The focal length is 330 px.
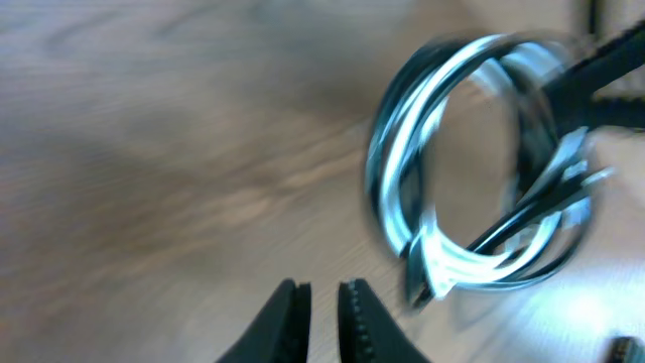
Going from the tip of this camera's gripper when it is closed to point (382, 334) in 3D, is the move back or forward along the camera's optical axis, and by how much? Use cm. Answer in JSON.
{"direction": "back", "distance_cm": 3.0}

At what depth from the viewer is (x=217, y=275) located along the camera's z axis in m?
0.29

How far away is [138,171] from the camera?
0.30m

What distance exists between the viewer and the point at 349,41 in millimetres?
508

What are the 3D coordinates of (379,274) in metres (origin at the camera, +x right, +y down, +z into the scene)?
(0.058, 0.099, 0.350)

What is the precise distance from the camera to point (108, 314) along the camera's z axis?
244mm

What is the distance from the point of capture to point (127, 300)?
0.25 m

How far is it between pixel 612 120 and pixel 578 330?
434 mm

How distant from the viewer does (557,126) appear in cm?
14.4

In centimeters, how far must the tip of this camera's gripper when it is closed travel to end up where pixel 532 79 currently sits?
13.2

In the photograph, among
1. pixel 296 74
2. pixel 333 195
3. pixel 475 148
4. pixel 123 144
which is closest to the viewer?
pixel 123 144

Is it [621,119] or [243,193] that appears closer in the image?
[621,119]

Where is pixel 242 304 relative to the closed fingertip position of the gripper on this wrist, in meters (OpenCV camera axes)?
(-0.071, 0.073, 0.189)

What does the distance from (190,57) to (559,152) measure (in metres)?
0.37

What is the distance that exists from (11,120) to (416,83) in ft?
1.11

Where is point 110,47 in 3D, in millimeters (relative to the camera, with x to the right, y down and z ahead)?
(-227, -141, 342)

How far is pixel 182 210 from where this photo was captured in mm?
299

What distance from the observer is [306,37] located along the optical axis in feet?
1.55

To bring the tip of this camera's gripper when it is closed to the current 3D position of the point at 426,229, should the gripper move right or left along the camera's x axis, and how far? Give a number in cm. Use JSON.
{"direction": "right", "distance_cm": 3.9}

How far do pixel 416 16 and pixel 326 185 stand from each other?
446 mm

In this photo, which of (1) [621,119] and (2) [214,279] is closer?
(1) [621,119]

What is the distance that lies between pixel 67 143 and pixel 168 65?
13.4 cm

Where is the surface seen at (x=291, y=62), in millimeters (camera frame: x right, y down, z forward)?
(-45, -161, 439)

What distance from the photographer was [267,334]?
0.06m

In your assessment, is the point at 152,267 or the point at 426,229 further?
the point at 152,267

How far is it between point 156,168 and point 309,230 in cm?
15.9

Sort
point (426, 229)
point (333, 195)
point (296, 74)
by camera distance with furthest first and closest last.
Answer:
point (296, 74) > point (333, 195) > point (426, 229)
